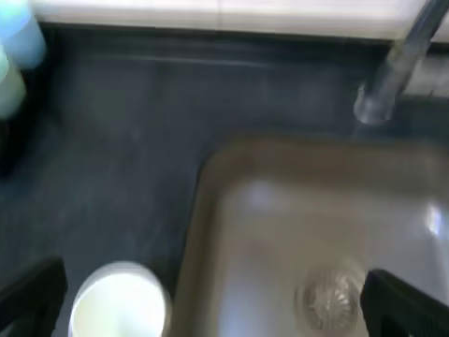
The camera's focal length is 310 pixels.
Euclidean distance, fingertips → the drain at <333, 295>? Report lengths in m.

0.289 m

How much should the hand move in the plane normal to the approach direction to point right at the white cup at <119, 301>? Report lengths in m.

0.079 m left, then 0.135 m down

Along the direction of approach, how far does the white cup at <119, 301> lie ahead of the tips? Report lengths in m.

0.098 m

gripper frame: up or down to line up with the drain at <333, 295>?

down

